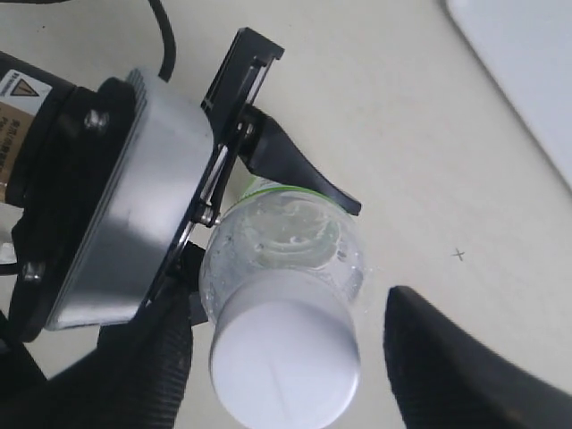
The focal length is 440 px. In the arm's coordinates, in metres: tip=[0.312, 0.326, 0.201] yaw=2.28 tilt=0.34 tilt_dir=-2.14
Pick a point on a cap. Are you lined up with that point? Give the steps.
Cap: pixel (284, 355)
Spot straight below the gripper: (290, 320)
Error right in the image ≈ 0.000 m
Error up in the image ≈ -0.005 m
Image right, in the arm's axes = (cos(yaw), sin(yaw)) = (cos(2.28), sin(2.28)) = (-0.651, 0.759)
Image up, in the arm's axes = (-sin(yaw), cos(yaw)) = (-0.759, -0.651)
Move = error right · image right + error up · image up = 0.000 · (-0.651, 0.759) + (-0.005) · (-0.759, -0.651) = (0.004, 0.003) m
Goal = tip + move = (0.312, 0.326) + (0.004, 0.003) = (0.316, 0.329) m
Distance to move = √(0.004² + 0.003²) = 0.005 m
Lined up (within 0.02 m)? 0.005 < 0.02, so yes
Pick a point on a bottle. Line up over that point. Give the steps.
Bottle: pixel (282, 265)
Spot straight below the gripper: (290, 320)
Error right in the image ≈ -0.004 m
Error up in the image ≈ 0.012 m
Image right, in the arm's axes = (cos(yaw), sin(yaw)) = (cos(2.28), sin(2.28)) = (-0.651, 0.759)
Image up, in the arm's axes = (-sin(yaw), cos(yaw)) = (-0.759, -0.651)
Move = error right · image right + error up · image up = -0.004 · (-0.651, 0.759) + 0.012 · (-0.759, -0.651) = (-0.007, -0.011) m
Goal = tip + move = (0.312, 0.326) + (-0.007, -0.011) = (0.305, 0.315) m
Distance to move = √((-0.007)² + (-0.011)²) = 0.013 m
Lined up before the move (within 0.02 m)? 0.013 < 0.02, so yes
